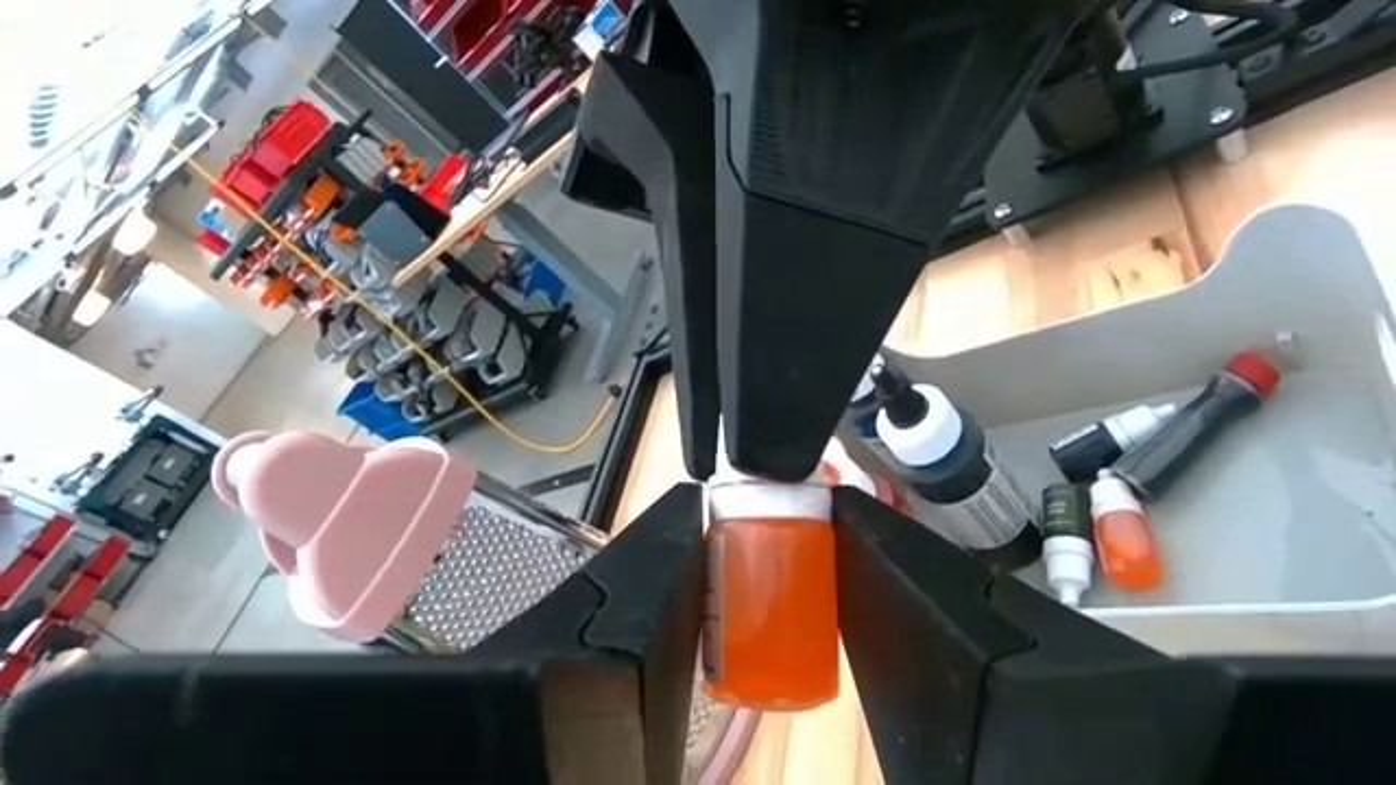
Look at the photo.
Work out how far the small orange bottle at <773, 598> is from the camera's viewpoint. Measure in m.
That's 0.093 meters.

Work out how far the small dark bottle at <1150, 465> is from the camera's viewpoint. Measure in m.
That's 0.266 meters.

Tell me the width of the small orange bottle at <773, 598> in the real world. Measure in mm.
It's about 17 millimeters across.

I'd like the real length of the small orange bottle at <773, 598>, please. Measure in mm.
Best guess, 29 millimeters.

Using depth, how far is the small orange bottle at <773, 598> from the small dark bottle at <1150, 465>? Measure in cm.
Just about 23.6 centimeters.

